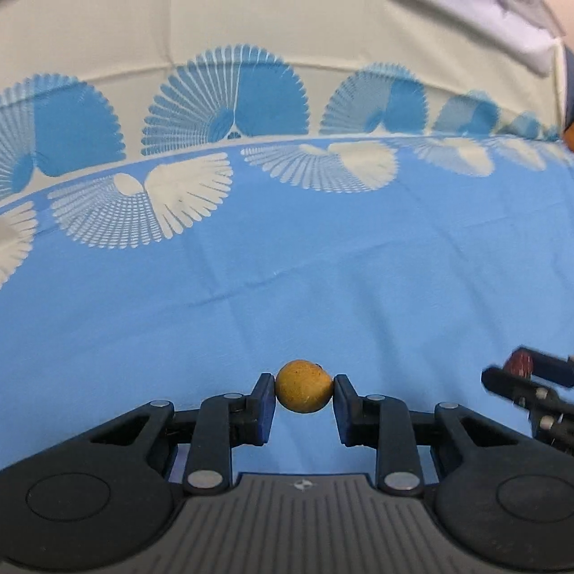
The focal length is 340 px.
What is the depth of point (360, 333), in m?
0.327
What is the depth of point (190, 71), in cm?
37.0
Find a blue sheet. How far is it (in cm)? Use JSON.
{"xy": [406, 285], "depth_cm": 37.1}
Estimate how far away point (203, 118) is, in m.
0.428
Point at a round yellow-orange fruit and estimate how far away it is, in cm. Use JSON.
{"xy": [304, 386], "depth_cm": 13.5}
